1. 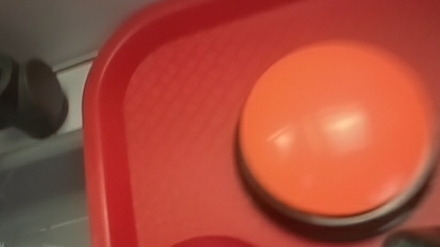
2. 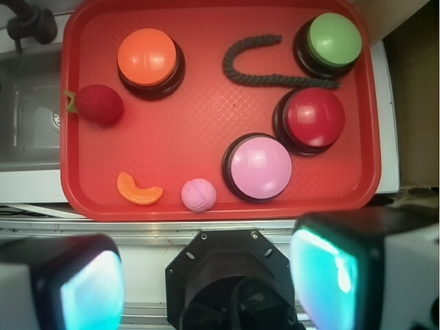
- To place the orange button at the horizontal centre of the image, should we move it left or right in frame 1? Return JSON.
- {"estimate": "left"}
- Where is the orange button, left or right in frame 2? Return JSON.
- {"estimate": "left"}
